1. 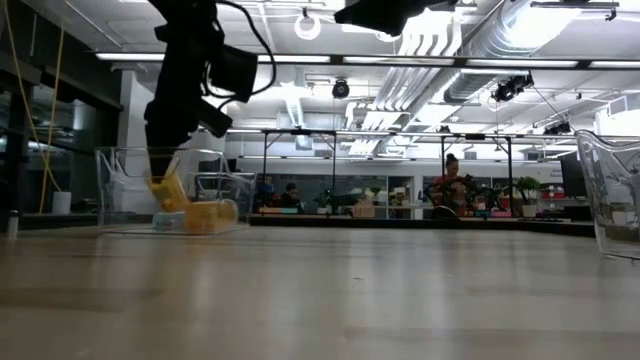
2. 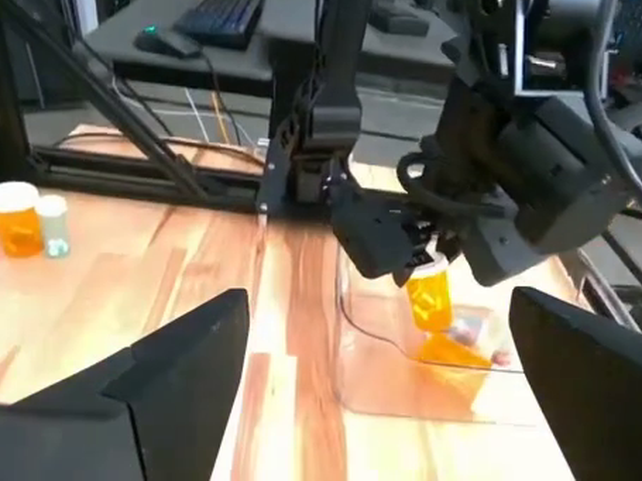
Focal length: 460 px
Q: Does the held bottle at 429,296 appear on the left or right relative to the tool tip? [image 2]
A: Right
